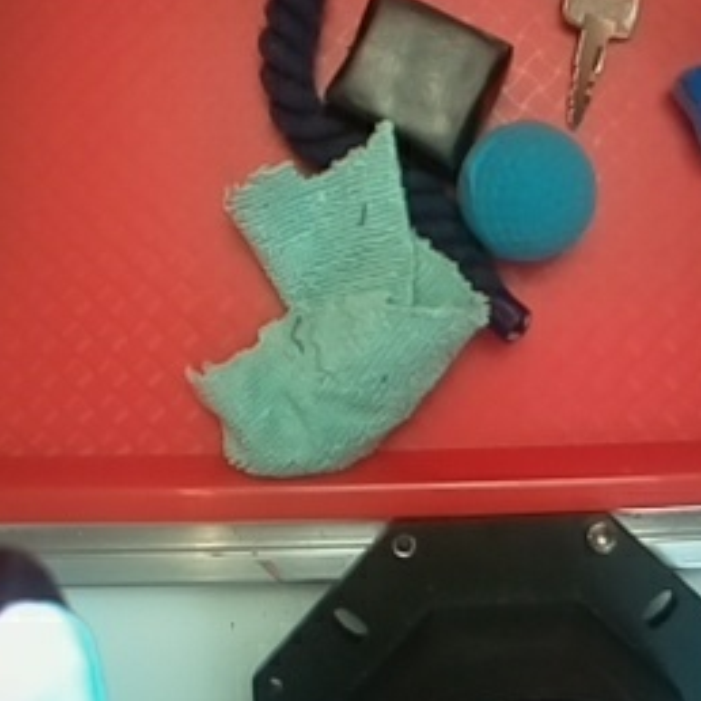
Operator: If you faced the camera, which of your ears, right or left, would be nearer to the teal knitted ball?
Robot: left
Operator: Were the wrist camera rolled upside down about its lens axis, would the black squarish fob show up to the right or left of the teal knitted ball?
Robot: right
Operator: A graduated filter darkens the photo progressively toward its top edge. Which of the teal knitted ball or the black squarish fob gets darkened more?
Robot: the black squarish fob
Operator: If the gripper ignored the item closer to the image's top edge, which of the black squarish fob or the teal knitted ball would it pick?
Robot: the teal knitted ball
